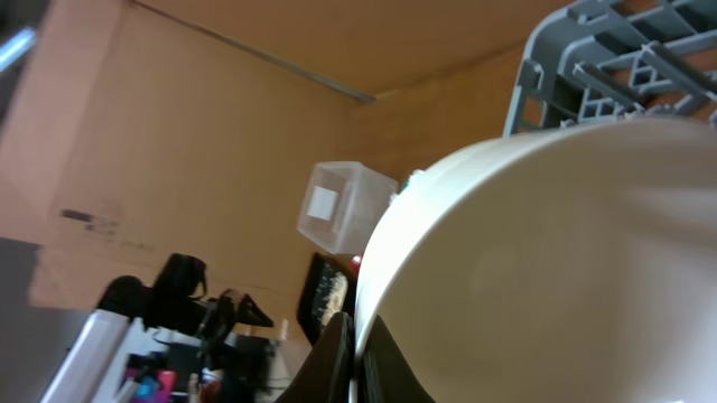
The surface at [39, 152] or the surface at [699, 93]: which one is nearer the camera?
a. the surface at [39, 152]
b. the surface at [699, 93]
b.
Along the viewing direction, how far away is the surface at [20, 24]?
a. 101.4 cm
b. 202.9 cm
b.
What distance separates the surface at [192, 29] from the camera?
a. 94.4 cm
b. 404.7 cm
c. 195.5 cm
a.
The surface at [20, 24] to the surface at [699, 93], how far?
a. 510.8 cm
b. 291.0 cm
b.
